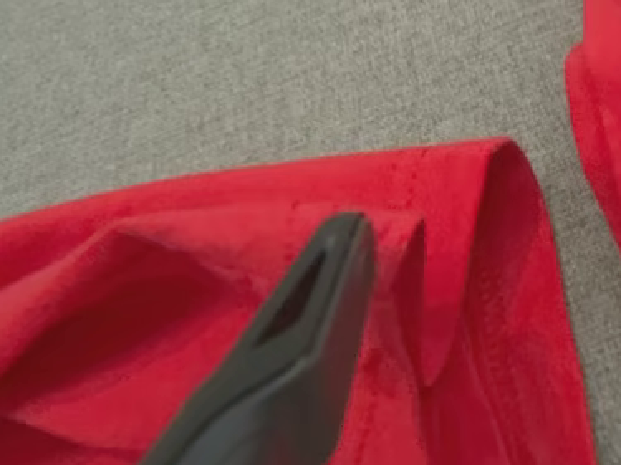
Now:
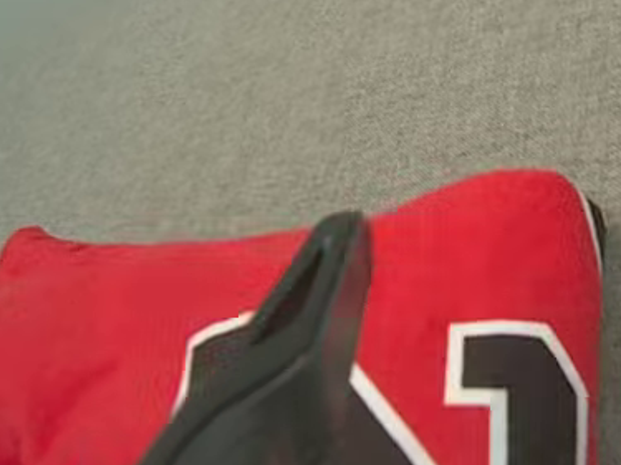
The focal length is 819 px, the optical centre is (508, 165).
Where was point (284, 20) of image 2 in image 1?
out of view
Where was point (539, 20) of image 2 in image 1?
out of view
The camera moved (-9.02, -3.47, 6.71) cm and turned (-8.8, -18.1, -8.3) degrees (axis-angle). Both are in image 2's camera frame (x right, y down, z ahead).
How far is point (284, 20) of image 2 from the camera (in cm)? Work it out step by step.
In image 1: out of view, so can't triangulate
Depth by eye: about 27.8 cm
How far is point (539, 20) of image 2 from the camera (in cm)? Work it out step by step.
In image 1: out of view, so can't triangulate
Depth by eye: about 21.0 cm
